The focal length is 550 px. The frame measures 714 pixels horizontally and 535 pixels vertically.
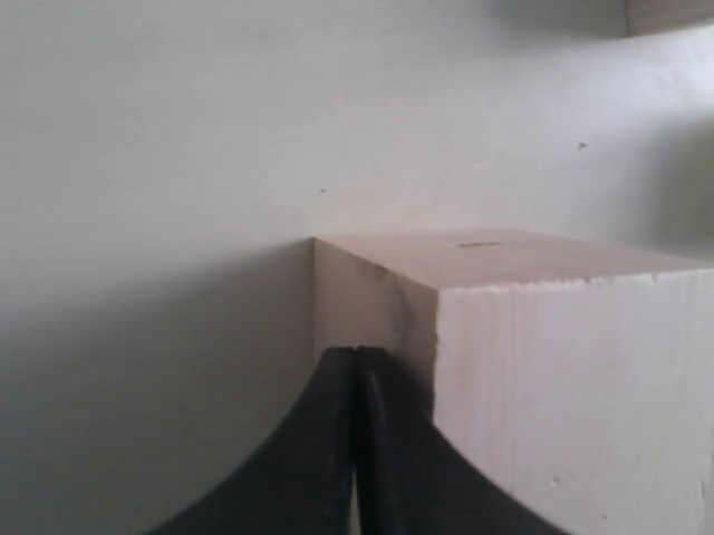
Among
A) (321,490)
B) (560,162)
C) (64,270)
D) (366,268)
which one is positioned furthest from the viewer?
(560,162)

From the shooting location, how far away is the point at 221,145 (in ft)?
0.540

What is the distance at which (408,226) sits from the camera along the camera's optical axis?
191 millimetres

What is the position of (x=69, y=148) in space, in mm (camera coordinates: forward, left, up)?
(150, 77, 25)

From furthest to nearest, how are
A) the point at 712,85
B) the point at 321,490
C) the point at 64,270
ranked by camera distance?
the point at 712,85 > the point at 64,270 > the point at 321,490

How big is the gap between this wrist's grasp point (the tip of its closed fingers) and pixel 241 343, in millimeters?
66

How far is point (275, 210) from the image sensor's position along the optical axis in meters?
0.173

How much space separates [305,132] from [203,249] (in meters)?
0.048

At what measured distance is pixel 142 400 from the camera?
16.6cm

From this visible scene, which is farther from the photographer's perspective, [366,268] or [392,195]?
[392,195]

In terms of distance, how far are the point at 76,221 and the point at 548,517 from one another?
13.7 cm

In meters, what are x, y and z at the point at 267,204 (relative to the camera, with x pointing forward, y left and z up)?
(0.172, 0.027, 0.012)

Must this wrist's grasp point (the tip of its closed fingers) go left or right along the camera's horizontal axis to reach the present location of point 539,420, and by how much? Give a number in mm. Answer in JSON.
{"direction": "right", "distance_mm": 34}

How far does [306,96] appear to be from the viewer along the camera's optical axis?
17.2 centimetres

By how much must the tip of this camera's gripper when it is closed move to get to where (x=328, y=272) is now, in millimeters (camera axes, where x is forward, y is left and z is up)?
(43, 9, 23)

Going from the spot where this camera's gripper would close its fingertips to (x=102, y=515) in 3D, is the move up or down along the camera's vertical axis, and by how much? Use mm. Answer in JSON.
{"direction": "down", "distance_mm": 50}

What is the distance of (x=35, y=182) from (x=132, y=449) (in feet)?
0.271

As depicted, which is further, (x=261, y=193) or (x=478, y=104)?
(x=478, y=104)

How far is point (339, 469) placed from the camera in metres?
0.073

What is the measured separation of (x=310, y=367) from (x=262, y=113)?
0.084 meters

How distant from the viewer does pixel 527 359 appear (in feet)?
0.342

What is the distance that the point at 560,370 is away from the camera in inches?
4.22

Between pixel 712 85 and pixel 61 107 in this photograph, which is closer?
pixel 61 107

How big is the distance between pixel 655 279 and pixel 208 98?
0.125 metres

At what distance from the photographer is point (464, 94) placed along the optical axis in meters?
0.192

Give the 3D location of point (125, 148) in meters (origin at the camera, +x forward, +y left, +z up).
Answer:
(0.155, 0.064, 0.026)

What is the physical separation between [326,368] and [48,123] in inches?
4.10
